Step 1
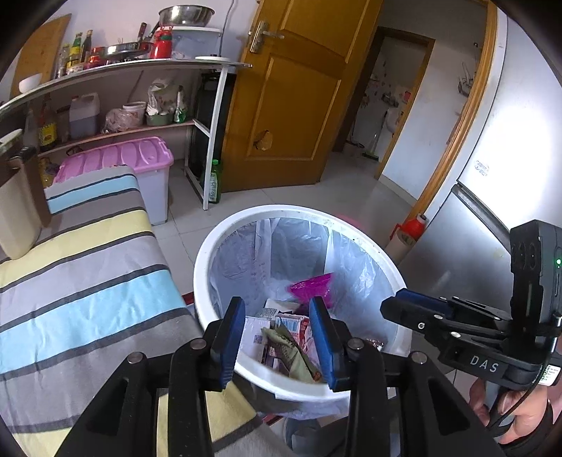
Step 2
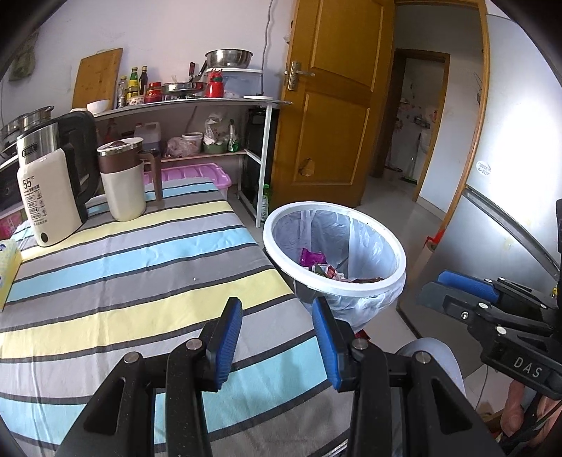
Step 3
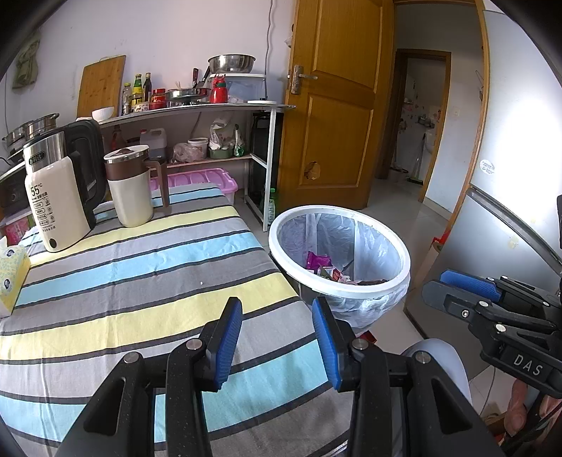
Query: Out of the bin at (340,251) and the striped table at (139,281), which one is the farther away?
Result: the bin
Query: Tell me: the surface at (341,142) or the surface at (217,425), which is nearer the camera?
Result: the surface at (217,425)
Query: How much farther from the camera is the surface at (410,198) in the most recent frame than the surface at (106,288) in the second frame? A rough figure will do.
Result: 2107 mm
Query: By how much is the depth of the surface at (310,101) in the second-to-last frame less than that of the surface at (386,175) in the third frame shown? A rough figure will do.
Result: 1685 mm
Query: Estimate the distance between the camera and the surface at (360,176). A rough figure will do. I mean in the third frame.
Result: 1548 mm
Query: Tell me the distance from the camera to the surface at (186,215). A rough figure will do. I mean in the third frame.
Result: 379 mm
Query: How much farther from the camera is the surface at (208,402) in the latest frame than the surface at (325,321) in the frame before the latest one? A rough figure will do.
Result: 34 mm
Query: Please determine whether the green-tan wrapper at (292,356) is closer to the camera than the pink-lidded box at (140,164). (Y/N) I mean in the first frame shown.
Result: Y
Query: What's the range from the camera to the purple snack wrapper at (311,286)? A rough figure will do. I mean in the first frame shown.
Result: 311 mm
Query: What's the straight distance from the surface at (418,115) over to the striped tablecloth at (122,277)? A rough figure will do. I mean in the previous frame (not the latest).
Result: 3975 mm
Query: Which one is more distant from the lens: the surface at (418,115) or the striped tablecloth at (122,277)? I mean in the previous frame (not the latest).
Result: the surface at (418,115)
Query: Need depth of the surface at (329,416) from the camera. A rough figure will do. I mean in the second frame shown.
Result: 123 mm
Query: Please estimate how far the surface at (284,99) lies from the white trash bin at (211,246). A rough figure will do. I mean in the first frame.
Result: 1096 mm
